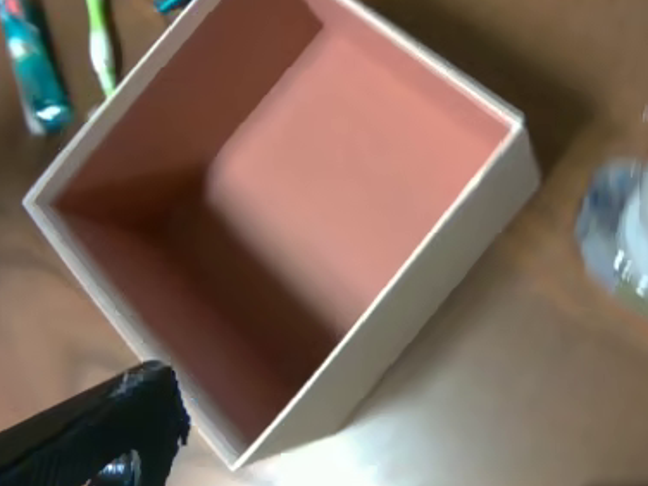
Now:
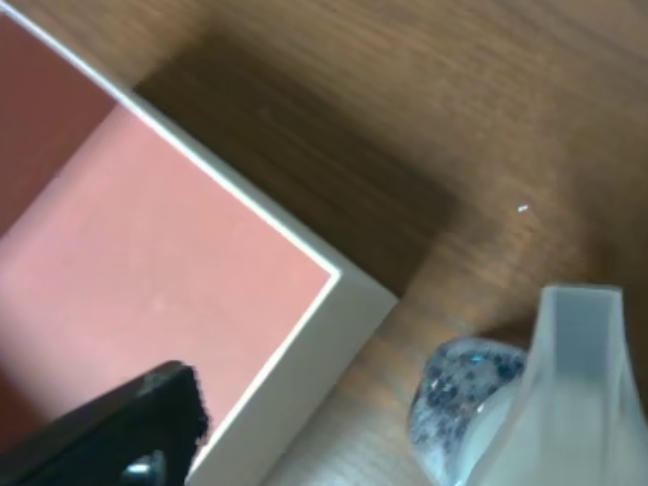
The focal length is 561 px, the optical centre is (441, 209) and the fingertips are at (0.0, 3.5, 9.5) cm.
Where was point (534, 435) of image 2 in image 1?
out of view
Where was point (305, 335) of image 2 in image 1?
[492, 172]
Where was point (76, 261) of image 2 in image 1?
[289, 150]
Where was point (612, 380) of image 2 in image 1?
out of view
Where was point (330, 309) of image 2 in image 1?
[508, 155]
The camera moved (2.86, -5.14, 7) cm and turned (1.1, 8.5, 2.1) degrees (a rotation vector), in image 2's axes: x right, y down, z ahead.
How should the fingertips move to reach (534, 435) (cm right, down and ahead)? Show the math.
Same point in image 1: out of view, so can't triangulate
Estimated depth ~ 9.1 cm
Right of the camera = (x - centre x) * depth / focal length = (534 - 441) * 9.1 / 561 = 1.5 cm
Down from the camera = (y - centre y) * depth / focal length = (435 - 209) * 9.1 / 561 = 3.7 cm
From the fingertips = (right, down, depth) - fingertips = (1.5, 3.7, 9.1) - (0.0, 3.5, 9.5) = (1.5, 0.2, -0.4) cm
Would the fingertips close on that exact spot? yes
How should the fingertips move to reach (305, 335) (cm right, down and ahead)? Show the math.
Same point in image 1: (492, 172)
Lens distortion: small
With the camera's turn undone = (492, 172) rotated by (-1.1, -8.5, -2.1) degrees = (407, 183)
Disparity in y = 183 - 335 = -152 px
Pixels from centre = 183 - 209 = -26 px
Depth = (focal length * move down - pixels from centre * move ahead) / disparity = (561 * (-5.14) - (-26) * 7) / (-152) = (-2883.54 - (-182)) / (-152) = -2701.54 / (-152) = 17.8 cm
Right of the camera = (x - centre x) * depth / focal length = (305 - 441) * 17.8 / 561 = -4.3 cm
Down from the camera = (y - centre y) * depth / focal length = (335 - 209) * 17.8 / 561 = 4.0 cm
From the fingertips = (right, down, depth) - fingertips = (-4.3, 4.0, 17.8) - (0.0, 3.5, 9.5) = (-4.3, 0.5, 8.3) cm
Would the fingertips close on that exact spot? no
